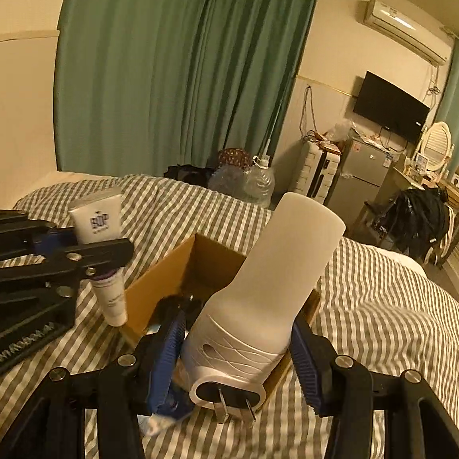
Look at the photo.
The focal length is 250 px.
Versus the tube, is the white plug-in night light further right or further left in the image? right
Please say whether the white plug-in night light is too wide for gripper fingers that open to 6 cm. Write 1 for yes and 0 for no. 0
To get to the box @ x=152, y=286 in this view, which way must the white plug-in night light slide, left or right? left
